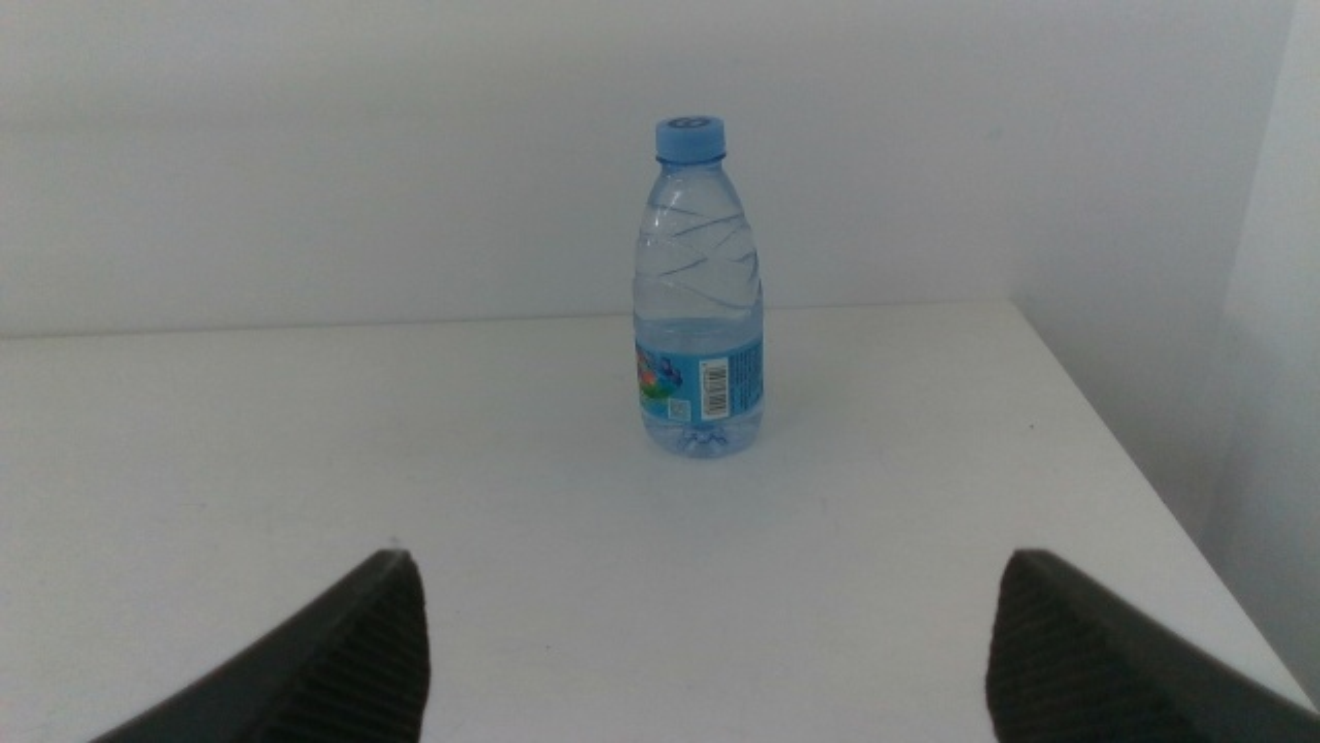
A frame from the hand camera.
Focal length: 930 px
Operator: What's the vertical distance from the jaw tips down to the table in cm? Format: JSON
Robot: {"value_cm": 17.5}
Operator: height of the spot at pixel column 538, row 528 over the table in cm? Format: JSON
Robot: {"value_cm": 0.0}
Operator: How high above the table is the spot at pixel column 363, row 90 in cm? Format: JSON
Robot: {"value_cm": 15.8}
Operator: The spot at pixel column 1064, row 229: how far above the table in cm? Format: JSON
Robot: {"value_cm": 5.3}
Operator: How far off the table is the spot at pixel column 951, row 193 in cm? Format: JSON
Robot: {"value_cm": 8.0}
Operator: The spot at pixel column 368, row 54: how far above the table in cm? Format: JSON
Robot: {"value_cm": 18.0}
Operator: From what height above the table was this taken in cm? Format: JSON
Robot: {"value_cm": 25.7}
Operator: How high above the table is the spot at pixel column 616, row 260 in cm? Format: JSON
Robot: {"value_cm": 4.0}
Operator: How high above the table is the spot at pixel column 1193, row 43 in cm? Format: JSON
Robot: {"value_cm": 16.6}
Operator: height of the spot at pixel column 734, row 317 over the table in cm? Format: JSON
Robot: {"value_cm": 7.8}
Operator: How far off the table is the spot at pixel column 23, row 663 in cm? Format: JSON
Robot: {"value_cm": 0.0}
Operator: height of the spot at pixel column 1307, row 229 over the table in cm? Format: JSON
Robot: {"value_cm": 7.0}
